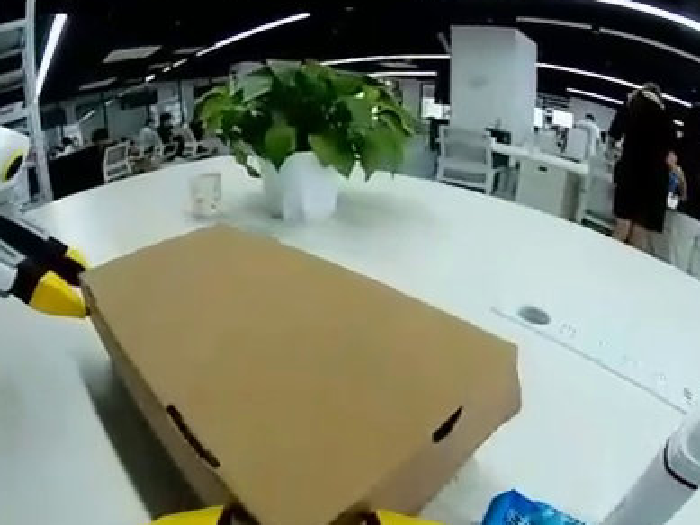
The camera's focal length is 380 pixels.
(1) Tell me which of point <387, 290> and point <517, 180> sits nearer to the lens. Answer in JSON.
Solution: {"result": "point <387, 290>"}
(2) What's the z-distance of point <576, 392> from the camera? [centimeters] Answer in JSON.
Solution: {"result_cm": 28.3}
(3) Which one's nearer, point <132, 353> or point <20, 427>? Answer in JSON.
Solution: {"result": "point <132, 353>"}
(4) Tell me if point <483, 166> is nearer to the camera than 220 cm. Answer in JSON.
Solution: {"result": false}
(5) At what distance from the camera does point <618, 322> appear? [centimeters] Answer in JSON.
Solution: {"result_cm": 40.3}
